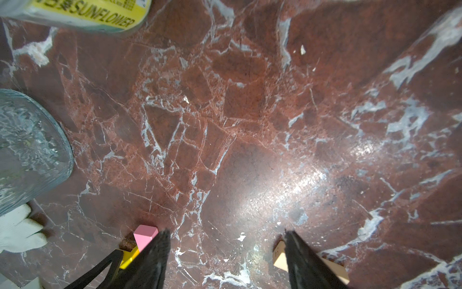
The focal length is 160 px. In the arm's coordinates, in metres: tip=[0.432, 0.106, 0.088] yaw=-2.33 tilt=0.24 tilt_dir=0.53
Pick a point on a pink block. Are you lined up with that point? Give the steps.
Pink block: pixel (145, 233)
Going straight down, the gripper lands at: (246, 164)
Error right in the picture ~ -0.137 m
Error up in the picture ~ -0.114 m
Picture right, in the arm's axes = (cos(yaw), sin(yaw)) = (cos(-2.33), sin(-2.33)) = (-0.688, -0.725)
Picture up, in the arm's axes = (-sin(yaw), cos(yaw)) = (0.725, -0.688)
Move = error right * picture right + error up * picture up = -0.137 * (-0.688, -0.725) + (-0.114) * (0.725, -0.688) = (0.012, 0.178) m
New position = tip + move = (0.432, 0.106) + (0.012, 0.178) = (0.444, 0.284) m
Distance to move = sqrt(0.012**2 + 0.178**2) = 0.178 m
Lined up (within 0.02 m)? 0.178 >= 0.02, so no
